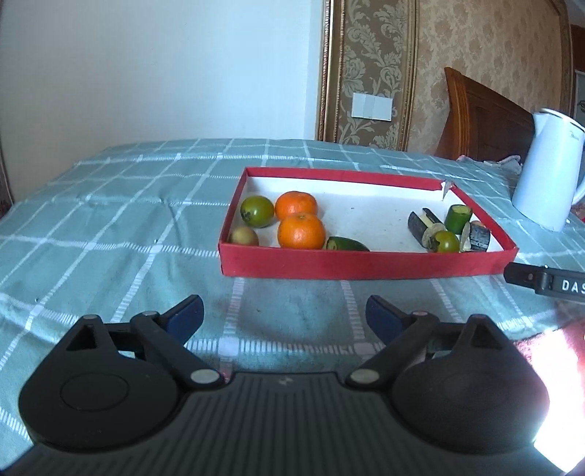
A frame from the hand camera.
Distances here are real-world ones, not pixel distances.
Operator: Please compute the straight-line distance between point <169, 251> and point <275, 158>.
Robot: 33.3 centimeters
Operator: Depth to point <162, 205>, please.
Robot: 32.8 centimeters
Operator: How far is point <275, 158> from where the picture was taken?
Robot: 52.3 centimeters
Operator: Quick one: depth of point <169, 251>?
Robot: 24.8 centimeters
